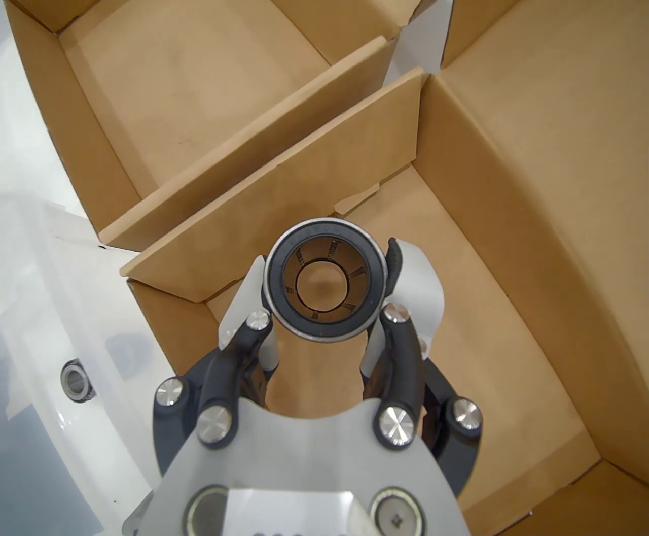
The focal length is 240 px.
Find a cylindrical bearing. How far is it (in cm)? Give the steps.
Pixel: (336, 242)
Edges: (309, 339), (339, 219)
Apparent span = √((339 − 309)² + (339 − 219)²) = 124 px
True span ≈ 4.9 cm
Depth = focal length × true span / apparent span = 240 × 4.9 / 124 = 9.5 cm
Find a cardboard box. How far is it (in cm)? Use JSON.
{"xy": [163, 103], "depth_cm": 20.9}
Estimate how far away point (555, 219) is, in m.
0.11
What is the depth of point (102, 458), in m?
0.20
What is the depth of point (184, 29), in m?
0.21
